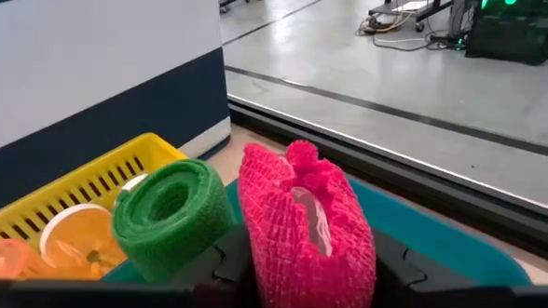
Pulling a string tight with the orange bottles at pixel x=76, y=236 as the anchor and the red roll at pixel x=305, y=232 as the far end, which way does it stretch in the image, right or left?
Right
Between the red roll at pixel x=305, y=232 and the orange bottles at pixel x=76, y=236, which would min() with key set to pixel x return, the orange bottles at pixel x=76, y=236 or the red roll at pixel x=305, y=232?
The orange bottles
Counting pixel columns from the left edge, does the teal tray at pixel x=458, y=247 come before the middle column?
No
